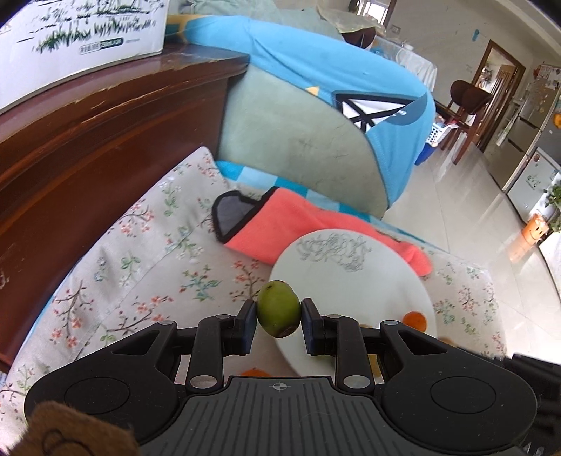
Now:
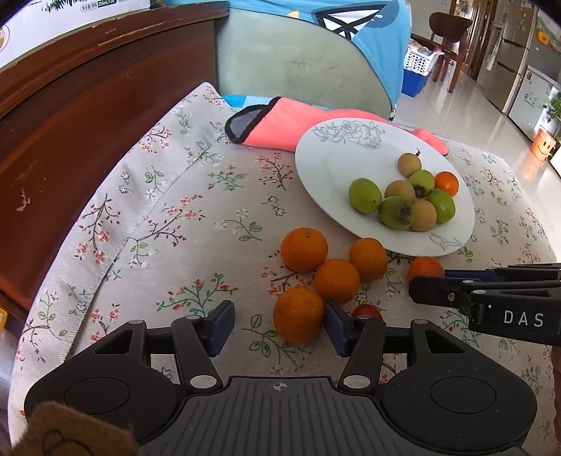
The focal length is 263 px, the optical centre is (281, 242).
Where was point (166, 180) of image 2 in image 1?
[141, 268]
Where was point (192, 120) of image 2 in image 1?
[179, 198]
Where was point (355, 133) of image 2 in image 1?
[340, 250]
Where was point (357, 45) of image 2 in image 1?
[370, 140]
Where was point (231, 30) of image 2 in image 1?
[245, 90]
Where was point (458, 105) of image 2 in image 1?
[459, 175]
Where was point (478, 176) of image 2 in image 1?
[454, 299]
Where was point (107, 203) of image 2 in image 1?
[82, 291]
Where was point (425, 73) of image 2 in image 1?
[434, 144]
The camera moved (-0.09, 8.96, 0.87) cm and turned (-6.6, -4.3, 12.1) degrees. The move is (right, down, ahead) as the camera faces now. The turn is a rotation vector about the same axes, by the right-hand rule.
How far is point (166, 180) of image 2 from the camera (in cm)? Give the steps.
Same point in image 1: (141, 268)
Lens distortion: too large to triangulate
Depth by eye ≈ 24.7 cm
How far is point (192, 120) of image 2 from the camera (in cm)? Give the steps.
Same point in image 1: (179, 198)
Lens distortion: too large to triangulate
Depth by eye ≈ 29.1 cm
